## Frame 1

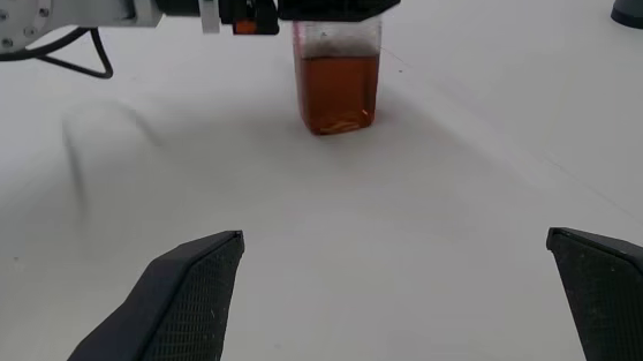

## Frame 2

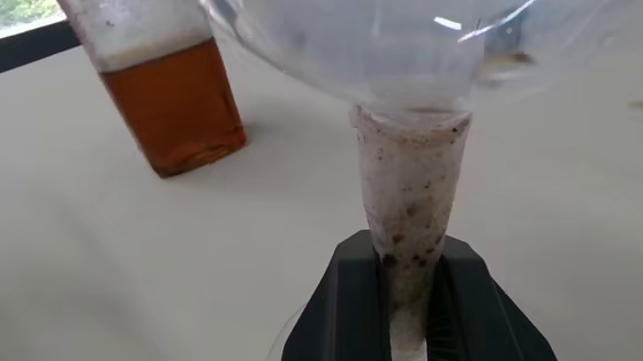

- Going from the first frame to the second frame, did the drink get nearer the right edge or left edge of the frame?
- Left edge
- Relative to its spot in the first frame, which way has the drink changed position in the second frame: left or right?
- Left
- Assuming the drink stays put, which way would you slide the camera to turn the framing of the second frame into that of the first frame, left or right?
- Left
